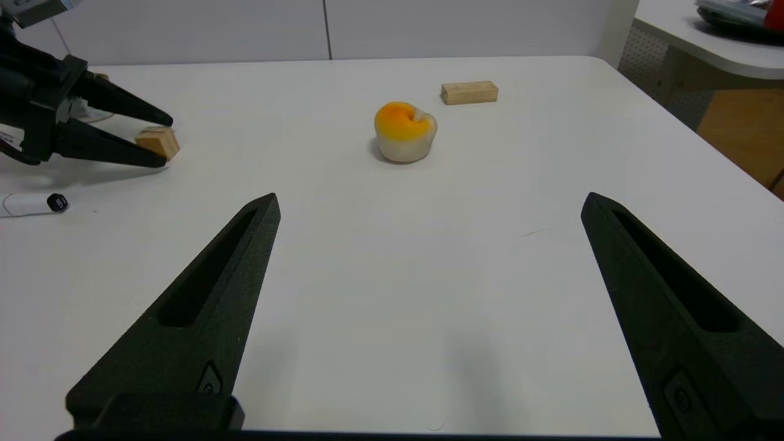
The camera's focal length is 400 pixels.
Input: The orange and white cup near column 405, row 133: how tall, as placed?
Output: 4.7 centimetres
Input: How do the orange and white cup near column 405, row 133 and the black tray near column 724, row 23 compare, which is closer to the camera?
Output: The orange and white cup
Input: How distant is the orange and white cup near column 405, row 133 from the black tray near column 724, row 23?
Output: 68.1 centimetres
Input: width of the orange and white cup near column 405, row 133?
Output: 5.2 centimetres
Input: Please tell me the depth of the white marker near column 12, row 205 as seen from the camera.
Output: 30.5 centimetres
